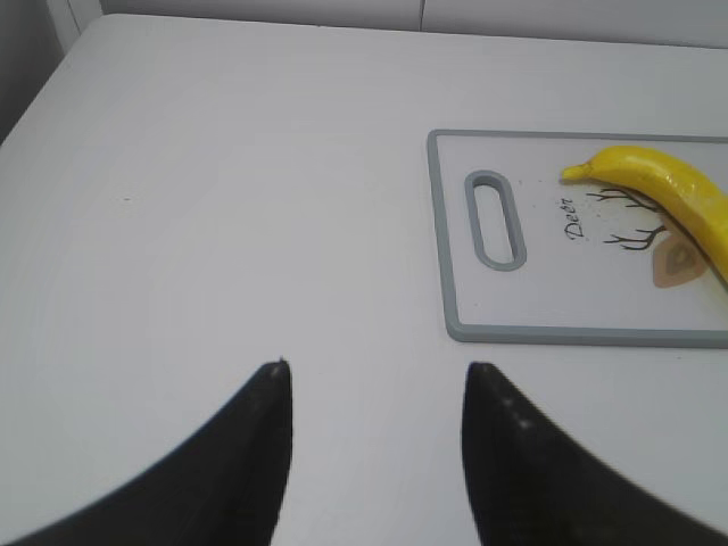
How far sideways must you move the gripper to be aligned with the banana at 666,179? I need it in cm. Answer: Approximately 23.5cm right.
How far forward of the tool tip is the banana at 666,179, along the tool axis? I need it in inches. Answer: Close to 13.6in.
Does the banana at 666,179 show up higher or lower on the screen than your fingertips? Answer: The banana at 666,179 is higher in the picture.
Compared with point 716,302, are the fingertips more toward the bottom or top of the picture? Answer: The fingertips are closer to the bottom edge than point 716,302.
